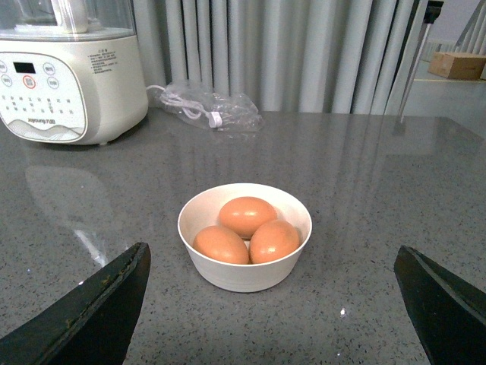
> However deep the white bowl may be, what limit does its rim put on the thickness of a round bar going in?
Approx. 11.0 cm
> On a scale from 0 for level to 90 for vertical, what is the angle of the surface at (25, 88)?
Approx. 88°
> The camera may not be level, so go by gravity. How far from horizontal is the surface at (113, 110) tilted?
Approx. 89°
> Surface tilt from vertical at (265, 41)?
Approx. 2°
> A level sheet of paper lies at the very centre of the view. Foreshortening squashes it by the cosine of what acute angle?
Approx. 60°
